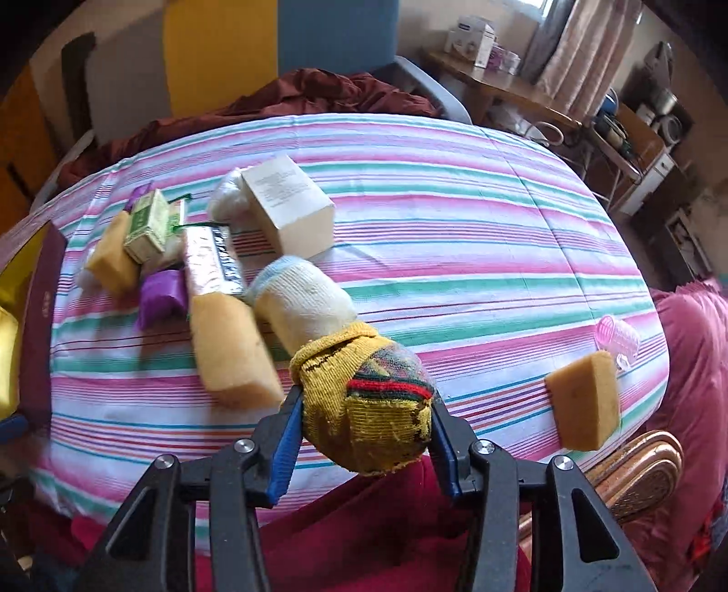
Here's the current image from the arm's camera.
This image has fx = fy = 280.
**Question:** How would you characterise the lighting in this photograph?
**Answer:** Soft indoor daylight, with darker corners.

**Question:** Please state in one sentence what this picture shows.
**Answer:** A black and blue gripper holds a yellow knitted bundle above a table covered with a striped cloth and scattered with small objects.

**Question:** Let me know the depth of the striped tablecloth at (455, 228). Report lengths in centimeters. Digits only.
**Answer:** 27.5

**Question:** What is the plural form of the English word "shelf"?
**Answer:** The plural form of "shelf" is "shelves".

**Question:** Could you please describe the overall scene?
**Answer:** The scene is an indoor room with a table covered by a striped cloth, on which sponge-like yellow blocks, small boxes, a purple item and a clear pink cup are placed. A gripper in the foreground holds a bundle of yellow fabric with red, green and dark stripes. A chair draped with dark red cloth stands behind the table, and a wooden side table and a curtain are visible in the background.

